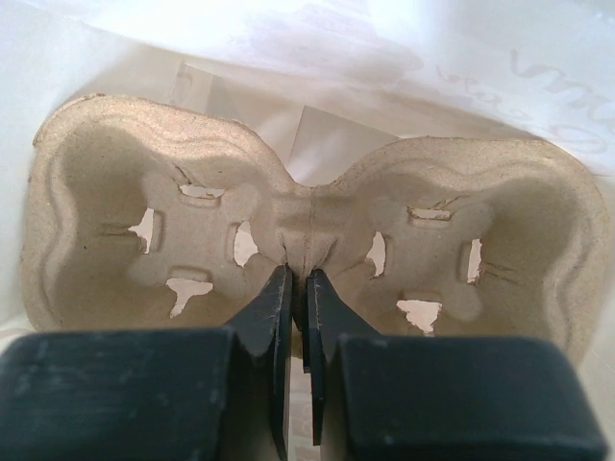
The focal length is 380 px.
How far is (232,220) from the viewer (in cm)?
16.9

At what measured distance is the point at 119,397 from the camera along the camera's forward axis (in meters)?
0.031

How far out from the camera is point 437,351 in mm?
33

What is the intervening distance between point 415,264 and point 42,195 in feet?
0.502

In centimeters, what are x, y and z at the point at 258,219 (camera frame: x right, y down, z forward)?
(-2.0, -0.4, 14.8)

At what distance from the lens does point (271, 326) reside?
0.279 feet

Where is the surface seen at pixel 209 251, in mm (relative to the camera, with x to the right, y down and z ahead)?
(-46, 10, 173)

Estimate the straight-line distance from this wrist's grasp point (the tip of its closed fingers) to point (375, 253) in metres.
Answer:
0.039

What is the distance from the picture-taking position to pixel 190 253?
0.570 feet

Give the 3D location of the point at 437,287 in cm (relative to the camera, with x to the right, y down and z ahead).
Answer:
(5.9, 2.6, 17.2)

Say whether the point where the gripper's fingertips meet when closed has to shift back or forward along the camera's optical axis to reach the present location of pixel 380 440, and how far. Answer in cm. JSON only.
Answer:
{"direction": "back", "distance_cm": 11.8}

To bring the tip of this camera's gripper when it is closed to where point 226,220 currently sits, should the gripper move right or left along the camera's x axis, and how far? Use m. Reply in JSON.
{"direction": "left", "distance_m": 0.034}

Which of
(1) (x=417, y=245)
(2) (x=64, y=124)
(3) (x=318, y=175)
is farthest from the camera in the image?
(3) (x=318, y=175)

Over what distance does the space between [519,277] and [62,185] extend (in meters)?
0.186

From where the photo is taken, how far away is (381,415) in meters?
0.033

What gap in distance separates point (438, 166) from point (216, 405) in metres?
0.121

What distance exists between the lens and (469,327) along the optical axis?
6.60 inches

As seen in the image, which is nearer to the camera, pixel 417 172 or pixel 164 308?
pixel 417 172

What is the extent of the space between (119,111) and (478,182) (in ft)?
0.440

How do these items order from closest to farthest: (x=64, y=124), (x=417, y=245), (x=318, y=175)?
(x=64, y=124) → (x=417, y=245) → (x=318, y=175)

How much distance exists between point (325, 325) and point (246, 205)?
0.089 m

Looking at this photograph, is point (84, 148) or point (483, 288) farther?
point (483, 288)

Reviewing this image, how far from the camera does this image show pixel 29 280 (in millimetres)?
145

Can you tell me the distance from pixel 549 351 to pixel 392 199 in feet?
0.400

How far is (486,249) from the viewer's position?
0.556ft

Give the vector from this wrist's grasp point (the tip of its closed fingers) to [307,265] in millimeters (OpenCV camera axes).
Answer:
(2, -5, -14)

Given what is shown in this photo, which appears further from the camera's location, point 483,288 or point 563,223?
point 483,288
